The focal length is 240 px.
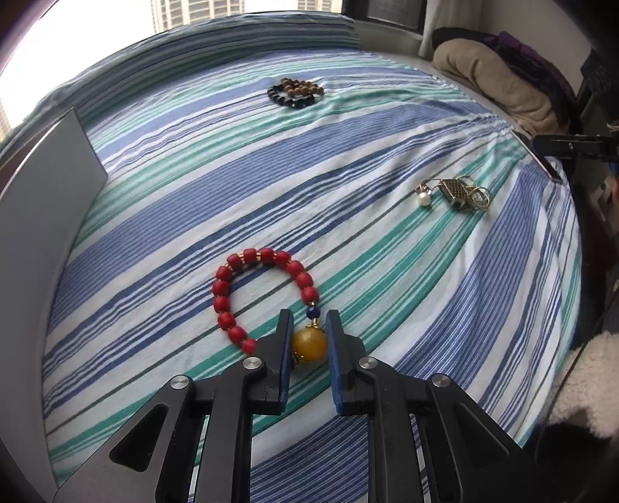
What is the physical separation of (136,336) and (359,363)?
0.419 feet

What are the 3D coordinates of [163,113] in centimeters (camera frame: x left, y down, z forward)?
(21.3, -21.1, 25.9)

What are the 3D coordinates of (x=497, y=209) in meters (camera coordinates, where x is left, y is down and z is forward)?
(-0.191, -0.047, 0.182)

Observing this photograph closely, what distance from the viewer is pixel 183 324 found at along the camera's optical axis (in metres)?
0.120

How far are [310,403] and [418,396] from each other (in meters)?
0.059

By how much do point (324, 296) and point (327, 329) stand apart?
30 millimetres

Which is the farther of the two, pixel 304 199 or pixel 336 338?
pixel 304 199

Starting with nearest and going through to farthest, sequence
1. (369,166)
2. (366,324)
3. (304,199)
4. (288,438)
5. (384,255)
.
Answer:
1. (288,438)
2. (366,324)
3. (384,255)
4. (304,199)
5. (369,166)

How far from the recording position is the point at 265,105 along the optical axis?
25.6 centimetres

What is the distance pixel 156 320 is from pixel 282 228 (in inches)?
3.95

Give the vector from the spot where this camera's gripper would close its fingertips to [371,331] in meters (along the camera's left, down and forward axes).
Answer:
(-0.035, 0.006, -0.007)

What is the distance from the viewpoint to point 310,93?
0.861 feet

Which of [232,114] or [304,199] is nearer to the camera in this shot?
[304,199]

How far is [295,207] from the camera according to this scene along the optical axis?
16.6 cm

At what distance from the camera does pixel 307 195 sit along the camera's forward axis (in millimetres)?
171

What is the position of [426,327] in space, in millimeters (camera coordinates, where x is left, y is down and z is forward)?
(-70, 42, 124)

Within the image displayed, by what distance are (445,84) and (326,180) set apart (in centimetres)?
55.9

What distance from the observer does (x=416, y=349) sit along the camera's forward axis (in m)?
0.117

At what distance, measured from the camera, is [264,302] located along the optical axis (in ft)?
0.426

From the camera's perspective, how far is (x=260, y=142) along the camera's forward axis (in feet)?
0.682

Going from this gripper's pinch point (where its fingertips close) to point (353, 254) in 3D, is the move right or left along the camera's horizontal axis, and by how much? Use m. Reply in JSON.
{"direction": "right", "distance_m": 0.029}

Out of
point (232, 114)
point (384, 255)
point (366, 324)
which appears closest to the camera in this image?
point (366, 324)

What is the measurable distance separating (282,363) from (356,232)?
0.104 m

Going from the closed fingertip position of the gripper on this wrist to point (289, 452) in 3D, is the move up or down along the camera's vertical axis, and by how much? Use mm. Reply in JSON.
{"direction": "down", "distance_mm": 62}

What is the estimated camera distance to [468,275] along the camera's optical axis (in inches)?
5.63

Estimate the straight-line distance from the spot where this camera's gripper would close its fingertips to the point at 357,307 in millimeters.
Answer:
29
